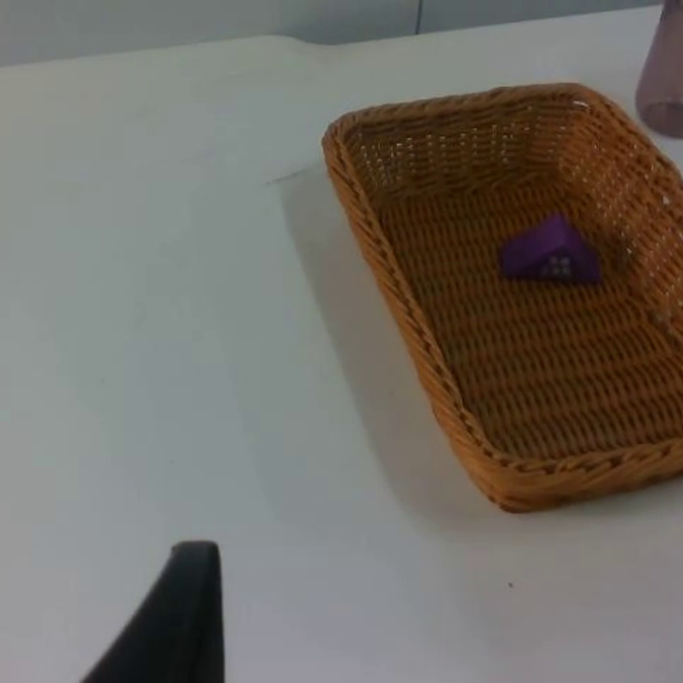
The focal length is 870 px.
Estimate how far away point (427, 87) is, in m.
0.726
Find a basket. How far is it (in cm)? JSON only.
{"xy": [397, 292], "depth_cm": 48.4}
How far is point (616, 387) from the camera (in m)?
0.503
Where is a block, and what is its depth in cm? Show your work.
Location: (549, 255)
Edges: (548, 280), (553, 215)
Size in pixels = √((553 − 548)² + (280 − 215)²) = 65 px
Actual size ≈ 4.1 cm
Distance from the camera = focal length × actual size ÷ size in pixels = 870 × 4.1 ÷ 65 = 54.9 cm
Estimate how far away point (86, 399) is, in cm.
51.4
